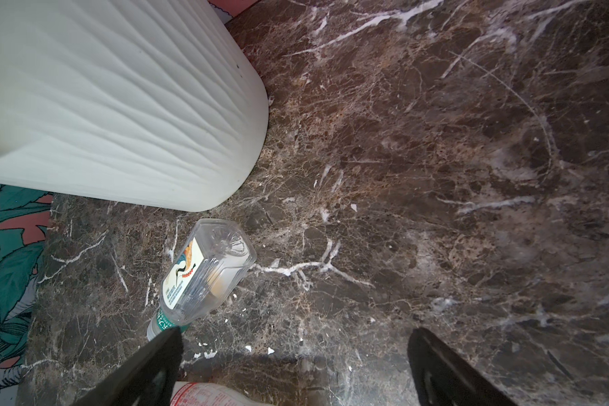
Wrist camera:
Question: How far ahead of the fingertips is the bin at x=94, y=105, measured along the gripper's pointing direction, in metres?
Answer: 0.097 m

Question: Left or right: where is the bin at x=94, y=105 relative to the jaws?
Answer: left

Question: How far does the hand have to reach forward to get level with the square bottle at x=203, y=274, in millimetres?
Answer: 103 mm

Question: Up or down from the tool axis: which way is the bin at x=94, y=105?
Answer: up

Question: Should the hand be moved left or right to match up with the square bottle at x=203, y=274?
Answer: left

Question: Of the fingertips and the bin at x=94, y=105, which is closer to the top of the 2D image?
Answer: the bin at x=94, y=105

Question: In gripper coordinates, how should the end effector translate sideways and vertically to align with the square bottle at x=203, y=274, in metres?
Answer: 0.081 m to the left and 0.057 m down

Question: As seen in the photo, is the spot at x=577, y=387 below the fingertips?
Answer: yes

